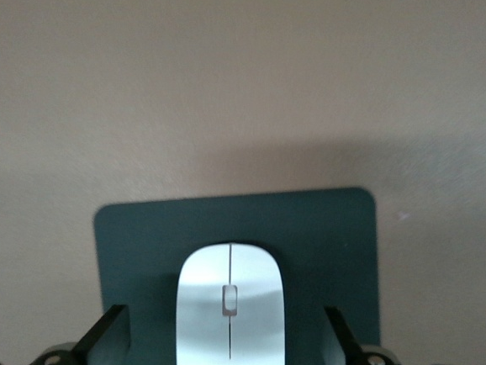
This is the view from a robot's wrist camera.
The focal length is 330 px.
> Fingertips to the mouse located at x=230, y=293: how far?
Something like 1.6 cm.
